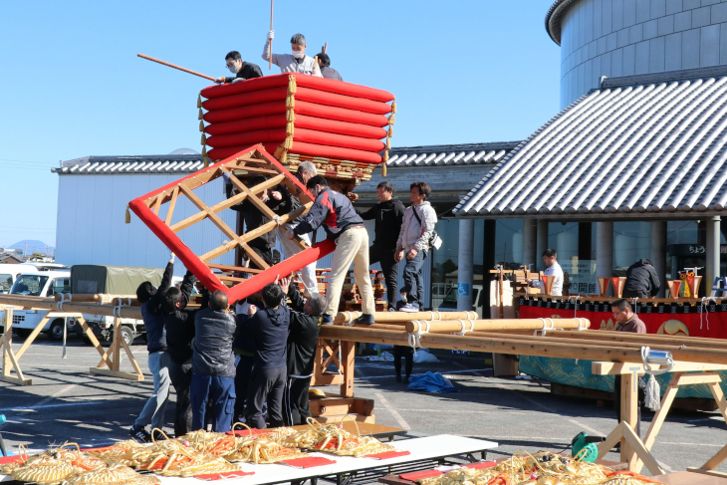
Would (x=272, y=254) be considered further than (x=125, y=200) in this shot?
No

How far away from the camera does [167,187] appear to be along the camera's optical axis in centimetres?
872

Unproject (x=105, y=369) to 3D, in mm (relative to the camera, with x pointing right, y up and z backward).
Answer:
(-5562, -2744, -16000)

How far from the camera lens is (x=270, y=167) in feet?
30.5

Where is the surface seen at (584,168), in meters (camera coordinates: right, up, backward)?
(5.02, 1.68, -16.92)

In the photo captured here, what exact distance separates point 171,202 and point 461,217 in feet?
30.7

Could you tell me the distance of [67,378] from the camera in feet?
50.3

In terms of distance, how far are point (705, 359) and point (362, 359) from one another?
1542cm

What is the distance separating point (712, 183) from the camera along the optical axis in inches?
555

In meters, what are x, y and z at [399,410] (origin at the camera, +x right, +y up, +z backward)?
(0.62, -2.85, -12.59)

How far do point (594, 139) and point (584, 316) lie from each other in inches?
232

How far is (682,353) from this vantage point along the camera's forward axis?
6137mm

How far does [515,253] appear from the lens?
814 inches

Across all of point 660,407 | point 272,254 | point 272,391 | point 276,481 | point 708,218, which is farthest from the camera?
point 708,218

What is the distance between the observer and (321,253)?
820cm

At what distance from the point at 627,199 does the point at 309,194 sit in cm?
838

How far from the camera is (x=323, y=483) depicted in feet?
26.8

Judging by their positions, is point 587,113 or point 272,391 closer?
point 272,391

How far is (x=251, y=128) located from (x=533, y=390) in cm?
903

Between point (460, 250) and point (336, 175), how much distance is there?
438 inches

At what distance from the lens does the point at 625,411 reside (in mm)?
6531

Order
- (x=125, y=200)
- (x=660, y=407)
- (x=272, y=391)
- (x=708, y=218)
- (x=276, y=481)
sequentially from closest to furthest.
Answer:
(x=276, y=481) → (x=660, y=407) → (x=272, y=391) → (x=708, y=218) → (x=125, y=200)
